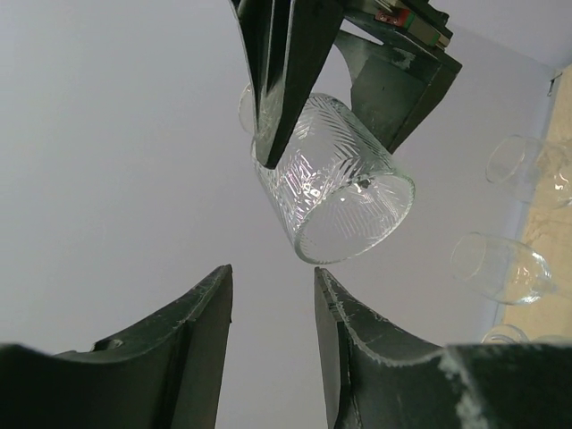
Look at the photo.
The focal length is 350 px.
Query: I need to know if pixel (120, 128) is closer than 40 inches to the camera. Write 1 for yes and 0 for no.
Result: 1
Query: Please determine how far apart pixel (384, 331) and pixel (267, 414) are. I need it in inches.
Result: 22.2
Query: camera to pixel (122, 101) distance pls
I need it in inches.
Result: 21.9
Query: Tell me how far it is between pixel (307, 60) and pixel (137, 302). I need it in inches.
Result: 19.9
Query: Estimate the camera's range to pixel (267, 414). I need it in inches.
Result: 22.0
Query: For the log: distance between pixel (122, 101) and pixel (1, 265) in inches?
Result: 12.1
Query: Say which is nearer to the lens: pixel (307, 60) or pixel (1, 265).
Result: pixel (307, 60)
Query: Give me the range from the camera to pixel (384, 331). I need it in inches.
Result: 3.2
